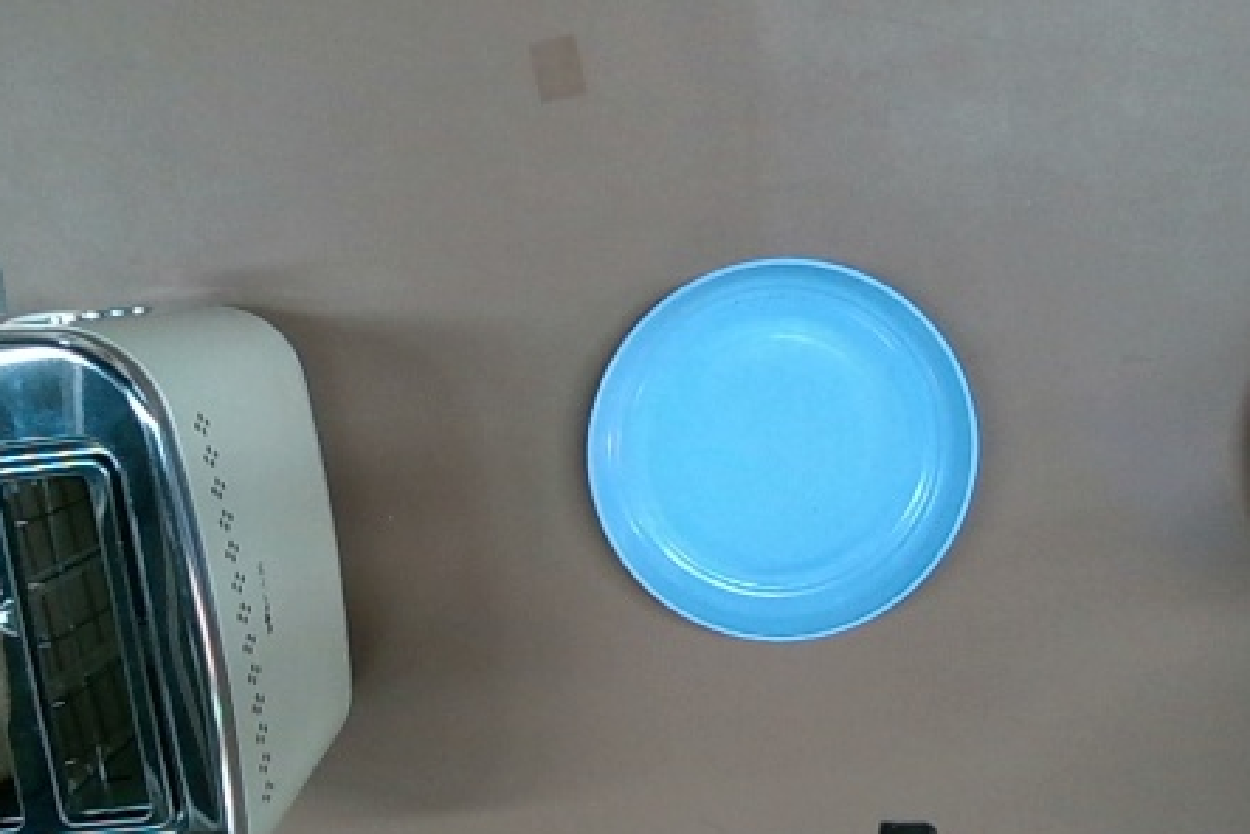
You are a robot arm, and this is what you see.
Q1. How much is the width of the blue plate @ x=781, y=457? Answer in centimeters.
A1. 19.8 cm

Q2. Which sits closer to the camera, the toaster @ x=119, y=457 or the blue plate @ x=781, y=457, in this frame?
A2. the toaster

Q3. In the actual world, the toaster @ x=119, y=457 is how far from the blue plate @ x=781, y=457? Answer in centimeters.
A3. 31.8 cm

